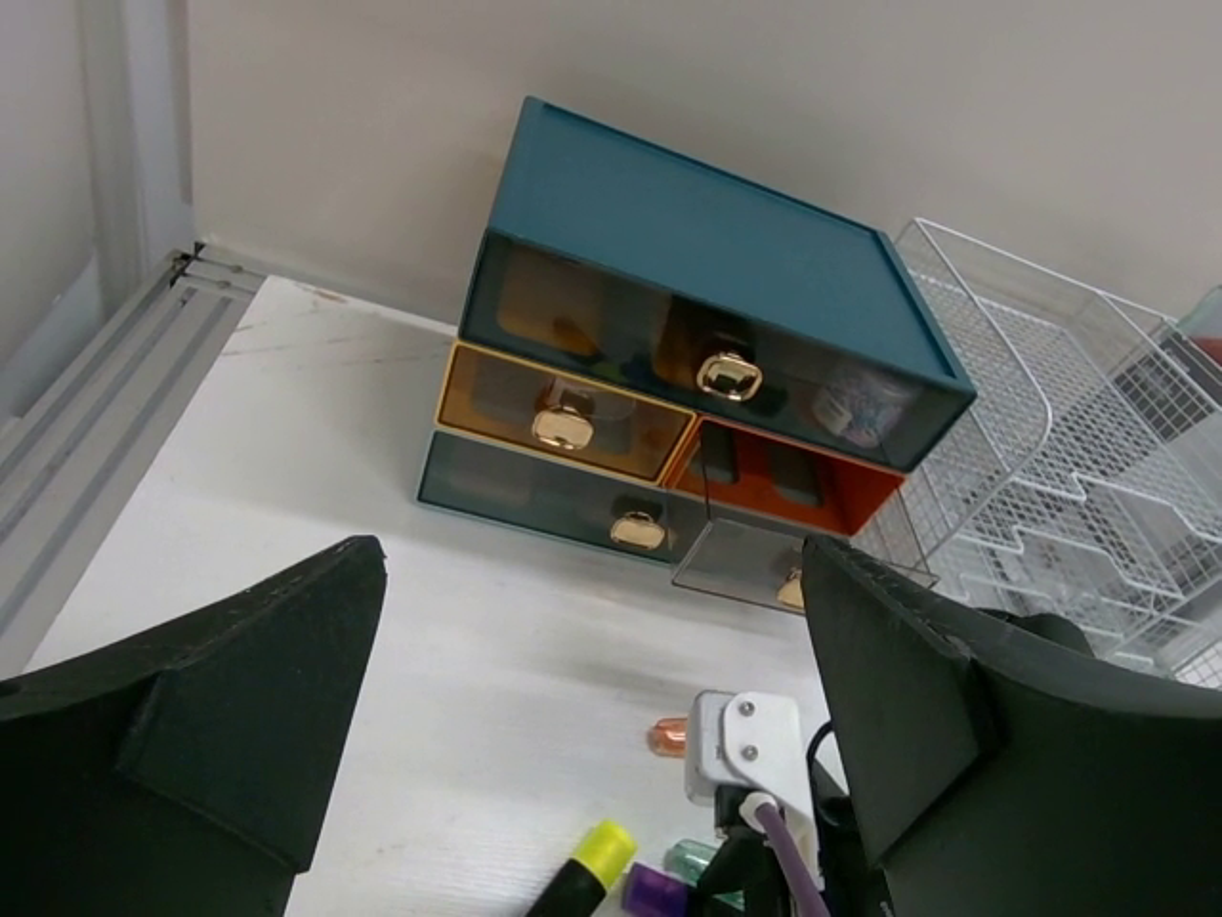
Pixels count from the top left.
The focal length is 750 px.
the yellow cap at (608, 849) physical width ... 2.9cm
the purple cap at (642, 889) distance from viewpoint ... 40.7cm
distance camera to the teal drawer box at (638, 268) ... 43.7cm
